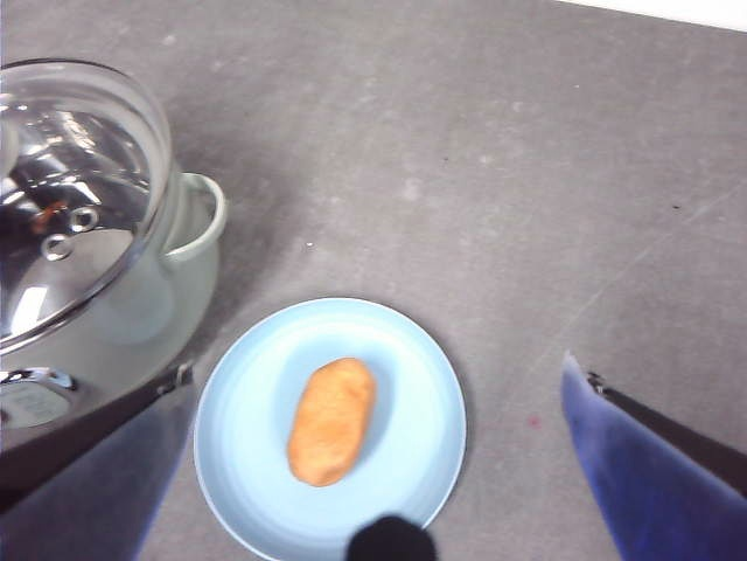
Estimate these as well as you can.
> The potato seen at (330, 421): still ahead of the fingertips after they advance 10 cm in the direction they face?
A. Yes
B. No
A. Yes
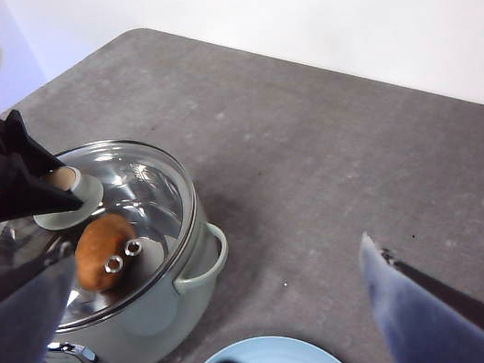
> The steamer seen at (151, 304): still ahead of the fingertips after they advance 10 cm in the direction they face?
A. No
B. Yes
B. Yes
